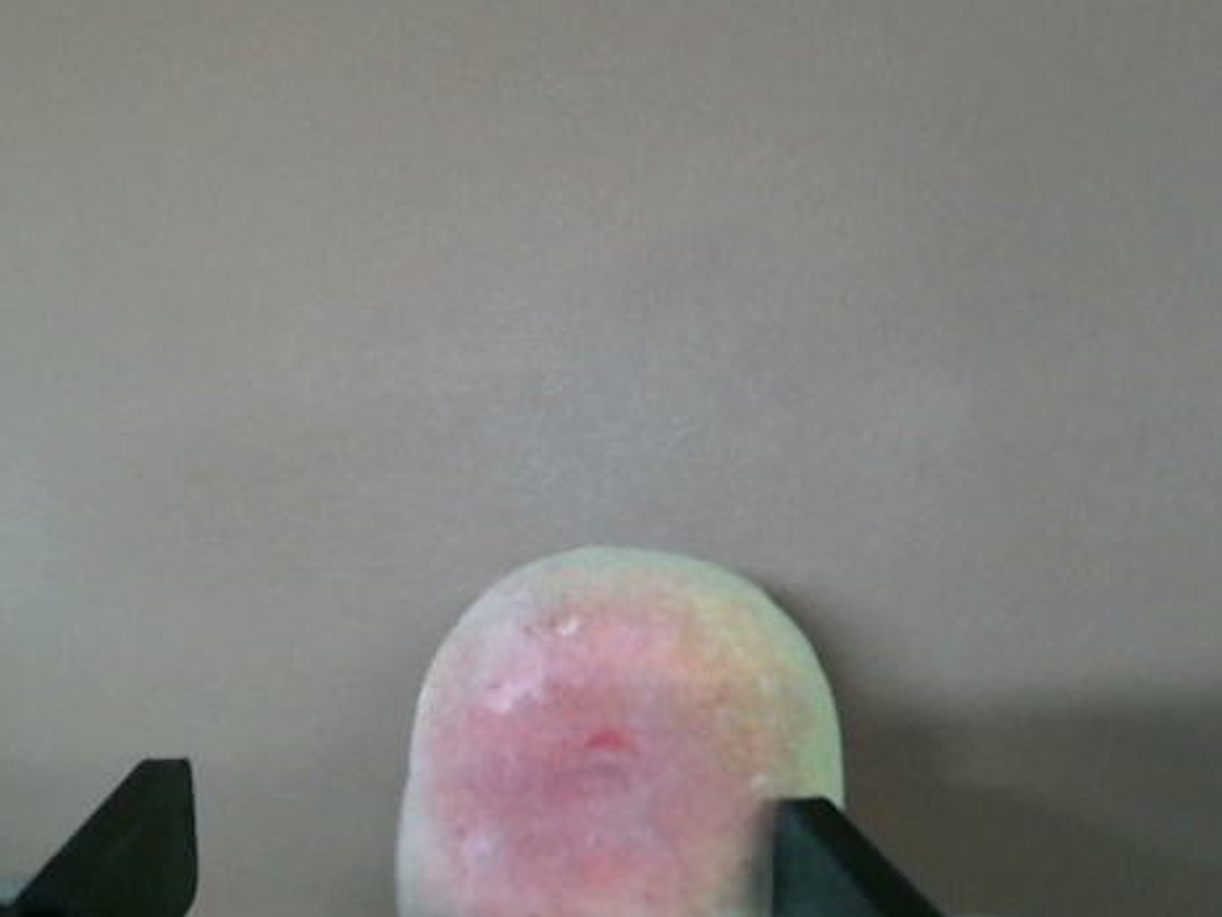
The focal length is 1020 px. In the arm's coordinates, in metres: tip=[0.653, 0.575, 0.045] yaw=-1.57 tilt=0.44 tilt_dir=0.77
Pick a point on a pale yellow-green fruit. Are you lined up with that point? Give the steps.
Pale yellow-green fruit: pixel (603, 797)
Spot straight below the gripper: (502, 789)
Error right in the picture: about 0.022 m
Error up in the picture: about 0.003 m
Picture right, in the arm's axes = (cos(yaw), sin(yaw)) = (cos(-1.57), sin(-1.57)) = (0.001, -1.000)
Picture up, in the arm's axes = (-sin(yaw), cos(yaw)) = (1.000, 0.001)
Move = error right * picture right + error up * picture up = 0.022 * (0.001, -1.000) + 0.003 * (1.000, 0.001) = (0.003, -0.022) m
Target = tip + move = (0.653, 0.575) + (0.003, -0.022) = (0.656, 0.553) m
Distance to move = sqrt(0.003^2 + (-0.022)^2) = 0.022 m
Lined up (within 0.02 m)? 0.022 >= 0.02, so no
